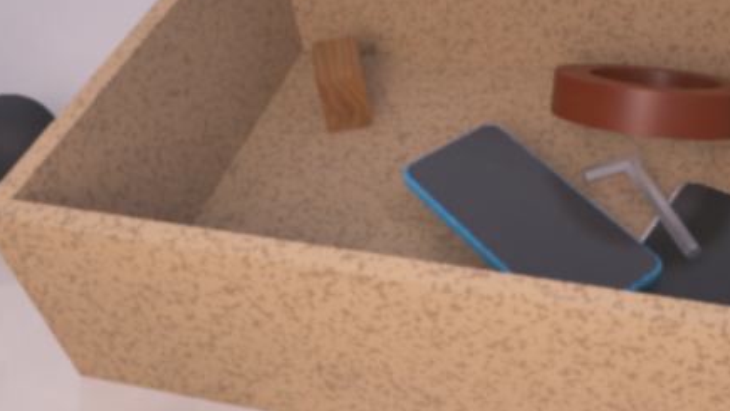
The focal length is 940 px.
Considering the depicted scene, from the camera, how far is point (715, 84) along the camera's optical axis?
20.84 inches

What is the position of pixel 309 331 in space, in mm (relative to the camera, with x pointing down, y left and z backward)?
(54, 23, -404)

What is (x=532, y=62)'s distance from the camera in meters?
0.62

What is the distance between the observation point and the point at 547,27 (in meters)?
0.60

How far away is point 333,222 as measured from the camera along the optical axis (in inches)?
21.82

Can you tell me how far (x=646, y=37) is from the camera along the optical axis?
0.58m

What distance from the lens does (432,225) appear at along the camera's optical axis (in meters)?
0.54

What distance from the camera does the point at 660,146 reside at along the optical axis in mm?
557

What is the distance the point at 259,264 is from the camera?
14.99 inches

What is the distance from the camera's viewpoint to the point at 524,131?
0.59 meters

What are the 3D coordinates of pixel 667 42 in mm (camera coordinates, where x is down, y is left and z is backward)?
(-103, -190, -576)
